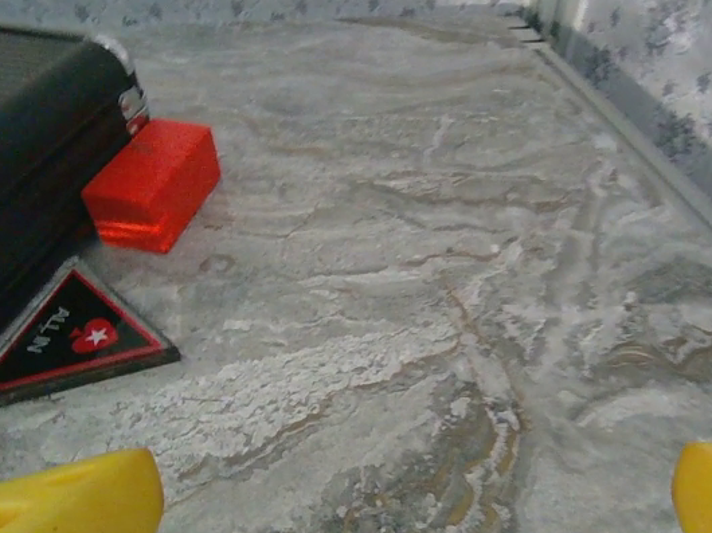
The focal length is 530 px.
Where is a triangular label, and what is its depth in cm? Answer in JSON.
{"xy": [69, 338], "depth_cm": 18.7}
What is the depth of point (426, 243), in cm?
24.4
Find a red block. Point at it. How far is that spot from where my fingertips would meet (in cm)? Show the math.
Where the fingertips would meet: at (418, 473), depth ≈ 9.3 cm
Red block: at (151, 184), depth ≈ 21.5 cm
Ahead = object depth - fingertip depth = 21.5 - 9.3 = 12.2 cm
Right of the fingertips ≈ -10.9 cm
Down from the fingertips ≈ -7.3 cm
Distance = sqrt(ahead^2 + right^2 + down^2) = sqrt(12.2^2 + (-10.9)^2 + (-7.3)^2) = 17.9 cm
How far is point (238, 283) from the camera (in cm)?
21.9
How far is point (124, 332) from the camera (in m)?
0.190
